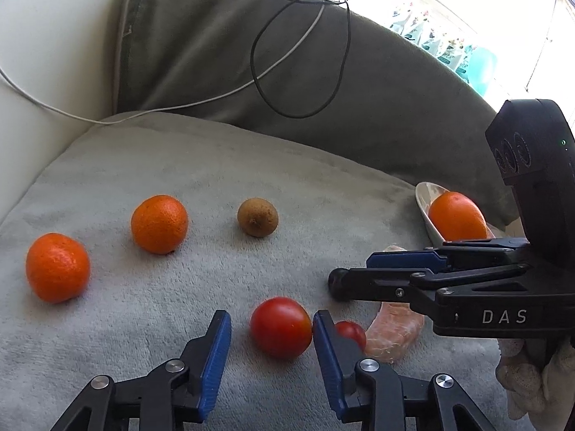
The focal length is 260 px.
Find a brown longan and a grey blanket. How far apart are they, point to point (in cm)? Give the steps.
Brown longan: pixel (257, 217), depth ≈ 17.0 cm
Grey blanket: pixel (103, 335), depth ≈ 10.6 cm
Gap across the image ≈ 10.1 cm
Depth gap = 17.0 - 10.6 = 6.4 cm
Distance = √(gap across the image² + depth gap²) = √(10.1² + 6.4²) = 12.0 cm
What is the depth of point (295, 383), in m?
0.122
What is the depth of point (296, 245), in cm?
19.1
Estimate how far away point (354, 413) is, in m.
0.063
